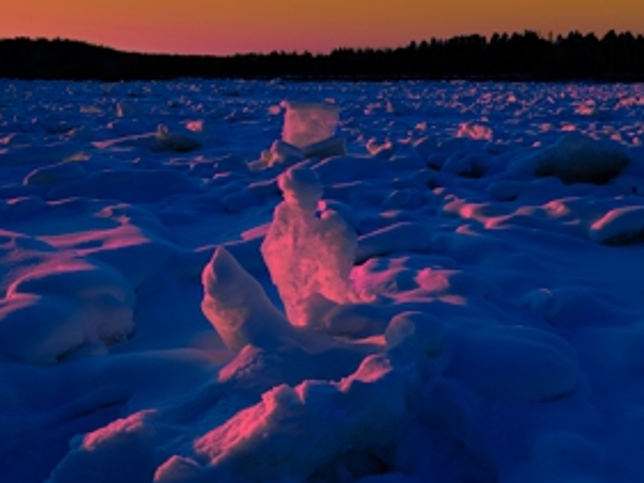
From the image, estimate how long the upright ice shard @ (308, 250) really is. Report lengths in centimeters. Around 57.7 centimeters long.
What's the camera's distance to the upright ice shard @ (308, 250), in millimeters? Its depth is about 2990 millimeters.
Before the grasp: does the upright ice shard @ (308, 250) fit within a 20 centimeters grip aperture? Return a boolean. false
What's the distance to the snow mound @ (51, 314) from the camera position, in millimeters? 3027 millimeters.
